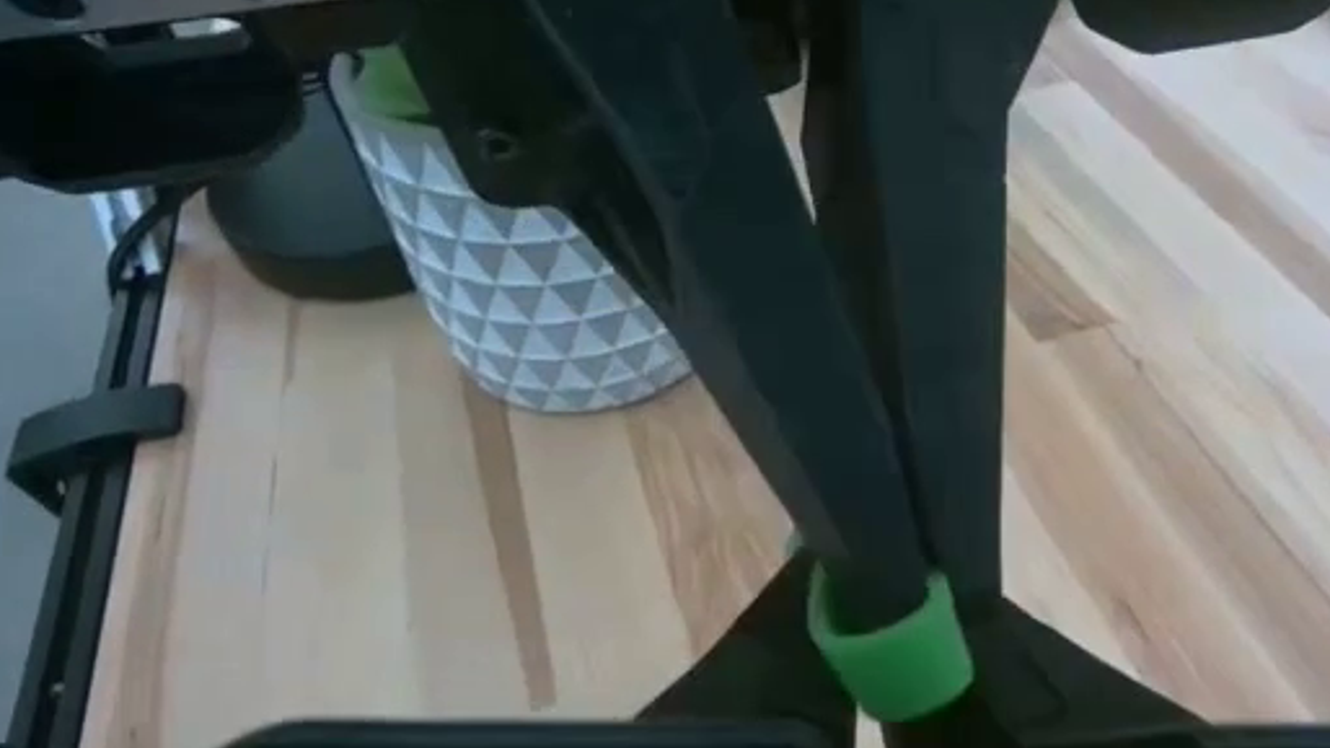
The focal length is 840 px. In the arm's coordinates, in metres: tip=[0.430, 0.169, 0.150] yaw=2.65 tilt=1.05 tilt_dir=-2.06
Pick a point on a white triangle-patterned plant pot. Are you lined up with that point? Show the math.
White triangle-patterned plant pot: at (511, 286)
Where the gripper would land if lowered straight down: (864, 548)
Gap right in the image ≈ -0.104 m
Gap up in the image ≈ 0.159 m
Image right, in the arm's axes = (cos(yaw), sin(yaw)) = (cos(2.65), sin(2.65)) = (-0.882, 0.472)
Image up, in the arm's axes = (-sin(yaw), cos(yaw)) = (-0.472, -0.882)
Move = gap right × image right + gap up × image up = -0.104 × (-0.882, 0.472) + 0.159 × (-0.472, -0.882) = (0.017, -0.189) m
New position = tip + move = (0.430, 0.169) + (0.017, -0.189) = (0.447, -0.020) m
Distance to move = √(0.017² + (-0.189)²) = 0.190 m
Lined up (within 0.02 m)? 0.190 ≥ 0.02, so no
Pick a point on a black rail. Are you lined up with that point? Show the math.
Black rail: at (68, 594)
Where the gripper would land if lowered straight down: (864, 548)
Gap right in the image ≈ -0.262 m
Gap up in the image ≈ 0.080 m, after correcting for the viewing angle (in raw pixels, the point is below the landing spot)
Image right, in the arm's axes = (cos(yaw), sin(yaw)) = (cos(2.65), sin(2.65)) = (-0.882, 0.472)
Image up, in the arm's axes = (-sin(yaw), cos(yaw)) = (-0.472, -0.882)
Move = gap right × image right + gap up × image up = -0.262 × (-0.882, 0.472) + 0.080 × (-0.472, -0.882) = (0.193, -0.194) m
New position = tip + move = (0.430, 0.169) + (0.193, -0.194) = (0.623, -0.025) m
Distance to move = √(0.193² + (-0.194)²) = 0.274 m
Lined up (within 0.02 m)? 0.274 ≥ 0.02, so no
